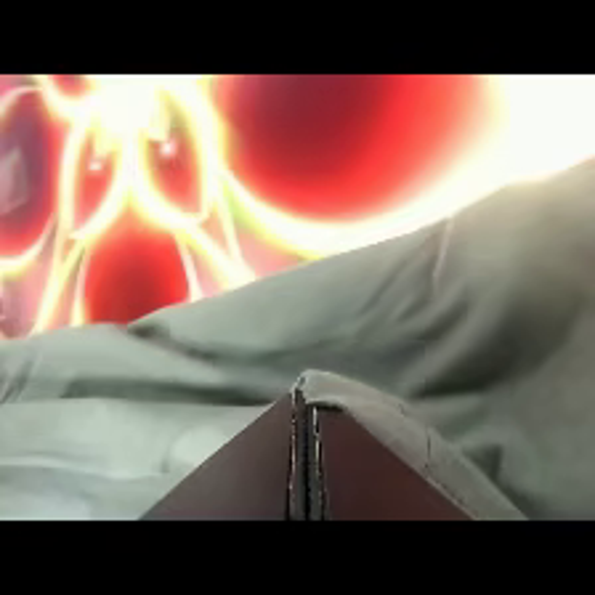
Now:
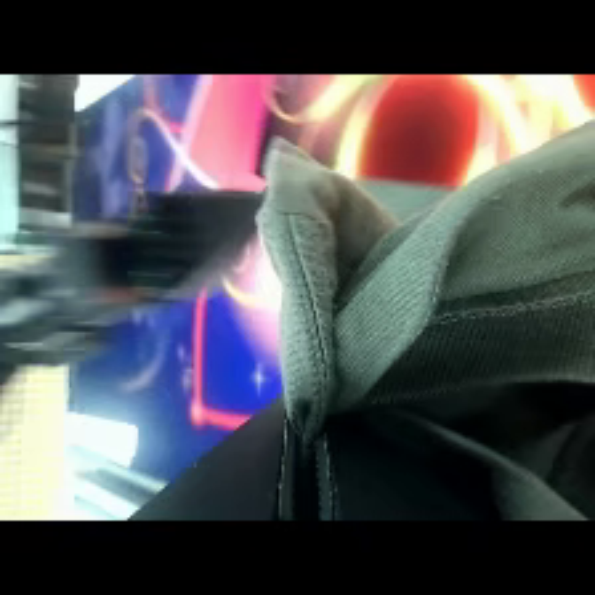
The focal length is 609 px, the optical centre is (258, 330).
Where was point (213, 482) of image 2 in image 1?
on the gripper
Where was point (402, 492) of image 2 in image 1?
on the gripper
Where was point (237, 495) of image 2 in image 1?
on the gripper
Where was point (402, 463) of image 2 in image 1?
on the gripper
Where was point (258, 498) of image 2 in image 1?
on the gripper
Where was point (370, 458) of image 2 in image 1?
on the gripper
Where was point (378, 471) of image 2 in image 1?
on the gripper
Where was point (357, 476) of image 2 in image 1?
on the gripper
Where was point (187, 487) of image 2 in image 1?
on the gripper
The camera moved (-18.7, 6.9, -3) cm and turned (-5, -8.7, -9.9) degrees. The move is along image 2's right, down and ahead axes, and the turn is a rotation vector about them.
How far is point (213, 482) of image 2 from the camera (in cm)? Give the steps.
Same point in image 1: it moves with the camera, so can't triangulate
Depth by eye ≈ 11.6 cm
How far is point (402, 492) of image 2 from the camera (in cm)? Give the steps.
Same point in image 1: it moves with the camera, so can't triangulate
Depth by eye ≈ 11.1 cm
